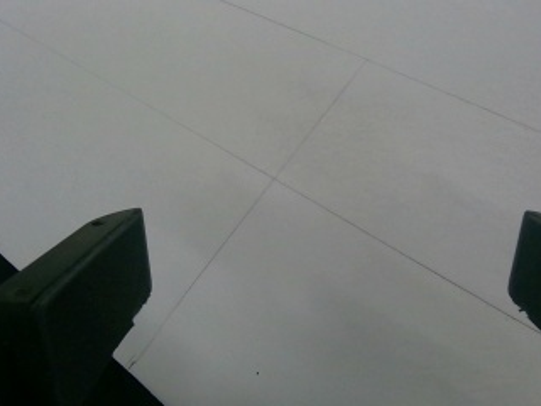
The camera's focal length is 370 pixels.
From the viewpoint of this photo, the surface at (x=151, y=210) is 19 centimeters away.
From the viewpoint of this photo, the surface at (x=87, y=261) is 7 centimeters away.
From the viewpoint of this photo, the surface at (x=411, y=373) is 14 centimeters away.
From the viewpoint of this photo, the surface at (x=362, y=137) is 19 centimeters away.
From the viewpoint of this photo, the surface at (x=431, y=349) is 15 centimeters away.
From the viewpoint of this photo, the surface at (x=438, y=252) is 16 centimeters away.
